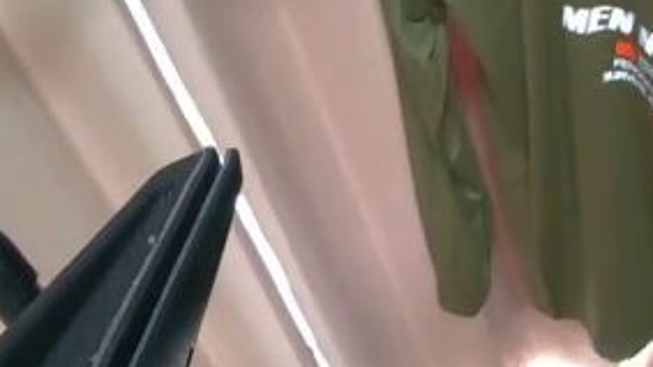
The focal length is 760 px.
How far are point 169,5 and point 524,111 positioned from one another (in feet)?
1.115

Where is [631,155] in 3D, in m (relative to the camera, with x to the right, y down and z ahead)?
(0.244, -0.023, 0.569)

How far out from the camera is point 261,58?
2.550 ft

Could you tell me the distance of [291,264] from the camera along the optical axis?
0.910 meters

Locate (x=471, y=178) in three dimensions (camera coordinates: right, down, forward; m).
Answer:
(0.146, -0.005, 0.732)

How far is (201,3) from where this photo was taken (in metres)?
0.728

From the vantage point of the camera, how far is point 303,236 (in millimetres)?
897

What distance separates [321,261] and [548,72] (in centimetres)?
43.4

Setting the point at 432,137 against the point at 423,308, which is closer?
the point at 432,137

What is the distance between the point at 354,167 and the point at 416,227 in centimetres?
11.7

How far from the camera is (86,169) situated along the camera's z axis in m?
0.807

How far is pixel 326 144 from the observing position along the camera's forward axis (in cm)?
84.9

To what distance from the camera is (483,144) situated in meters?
0.695

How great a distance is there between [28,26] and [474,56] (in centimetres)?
39.5

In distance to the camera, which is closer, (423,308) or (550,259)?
(550,259)

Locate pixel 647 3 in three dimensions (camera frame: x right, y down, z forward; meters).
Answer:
(0.218, -0.123, 0.483)

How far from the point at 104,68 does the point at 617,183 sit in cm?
48.2

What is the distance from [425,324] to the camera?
1.022 meters

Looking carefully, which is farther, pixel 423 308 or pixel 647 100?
pixel 423 308

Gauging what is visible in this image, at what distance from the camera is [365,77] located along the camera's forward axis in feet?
2.639

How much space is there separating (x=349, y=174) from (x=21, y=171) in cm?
33.3
